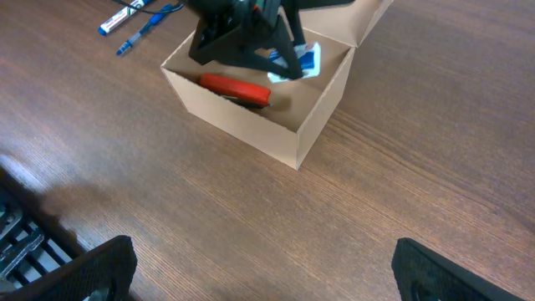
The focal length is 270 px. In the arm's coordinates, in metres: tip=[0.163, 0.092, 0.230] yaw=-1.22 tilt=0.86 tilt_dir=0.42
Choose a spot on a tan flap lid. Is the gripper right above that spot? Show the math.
Tan flap lid: pixel (344, 22)
Where the gripper would land: (282, 267)
Error right in the image ≈ 0.087 m
Error up in the image ≈ 0.277 m
Image right, in the arm's axes = (cos(yaw), sin(yaw)) = (cos(-1.22), sin(-1.22)) = (0.344, -0.939)
Image up, in the arm's axes = (-sin(yaw), cos(yaw)) = (0.939, 0.344)
Move = error right * image right + error up * image up = 0.087 * (0.344, -0.939) + 0.277 * (0.939, 0.344) = (0.290, 0.014) m
Target = tip + move = (0.163, 0.092) + (0.290, 0.014) = (0.453, 0.106) m
Distance to move = sqrt(0.290^2 + 0.014^2) = 0.290 m
Lined up (within 0.02 m)? 0.290 >= 0.02, so no
